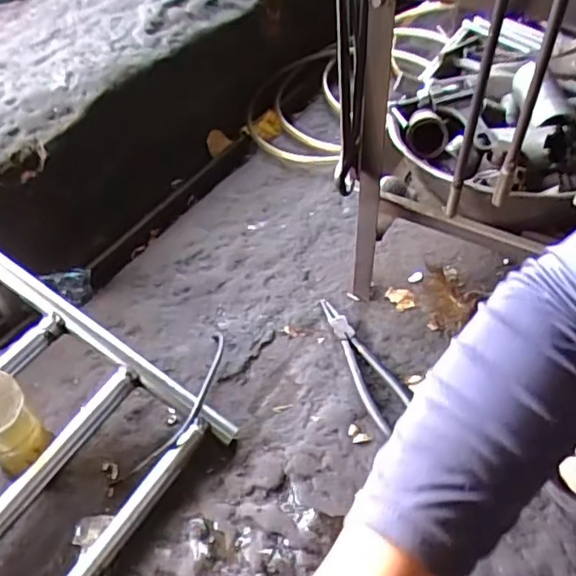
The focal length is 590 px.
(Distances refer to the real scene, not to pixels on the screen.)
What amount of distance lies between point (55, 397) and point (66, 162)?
1.190 feet

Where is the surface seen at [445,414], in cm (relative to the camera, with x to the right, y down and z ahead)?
(7.8, 6.3, 29.3)

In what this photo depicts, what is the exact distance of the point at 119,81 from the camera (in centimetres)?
88.2

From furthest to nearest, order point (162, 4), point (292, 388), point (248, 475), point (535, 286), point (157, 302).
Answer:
point (162, 4) > point (157, 302) > point (292, 388) > point (248, 475) > point (535, 286)

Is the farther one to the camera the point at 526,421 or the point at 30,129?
the point at 30,129

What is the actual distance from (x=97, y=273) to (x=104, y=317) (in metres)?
0.114

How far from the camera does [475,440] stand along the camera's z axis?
283mm

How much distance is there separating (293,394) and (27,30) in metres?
0.826

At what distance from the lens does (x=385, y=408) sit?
67.7cm

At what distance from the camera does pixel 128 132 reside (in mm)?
961

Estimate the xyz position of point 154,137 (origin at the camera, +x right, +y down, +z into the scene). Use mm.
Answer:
(-227, -257, 1011)

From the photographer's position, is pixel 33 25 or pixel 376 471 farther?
pixel 33 25

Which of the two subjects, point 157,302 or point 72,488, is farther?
point 157,302

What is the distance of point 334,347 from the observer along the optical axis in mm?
744

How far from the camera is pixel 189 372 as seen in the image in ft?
2.384

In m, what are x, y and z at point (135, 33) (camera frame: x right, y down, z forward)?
(-0.246, -0.412, 0.960)

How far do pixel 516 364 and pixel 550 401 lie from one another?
0.94 inches

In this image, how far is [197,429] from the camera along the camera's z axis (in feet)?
2.106

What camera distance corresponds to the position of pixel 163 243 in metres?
0.898

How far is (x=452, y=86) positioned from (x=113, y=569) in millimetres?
649

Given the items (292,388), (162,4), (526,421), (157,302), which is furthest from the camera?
(162,4)

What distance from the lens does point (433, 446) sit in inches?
11.19

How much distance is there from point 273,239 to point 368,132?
28.0 centimetres
